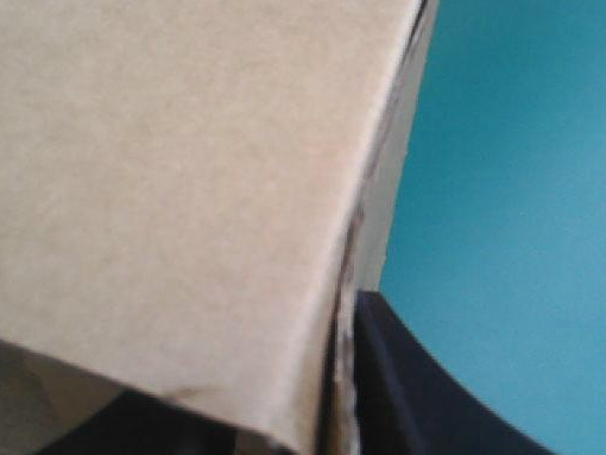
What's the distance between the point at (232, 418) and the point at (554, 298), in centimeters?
23.2 cm
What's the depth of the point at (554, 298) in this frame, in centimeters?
27.1 cm
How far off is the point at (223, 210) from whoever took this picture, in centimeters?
9.0 cm
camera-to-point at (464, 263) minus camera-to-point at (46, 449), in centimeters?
21.2 cm
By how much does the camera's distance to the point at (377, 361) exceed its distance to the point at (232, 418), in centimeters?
2.1 cm
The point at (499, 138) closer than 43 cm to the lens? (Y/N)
Y
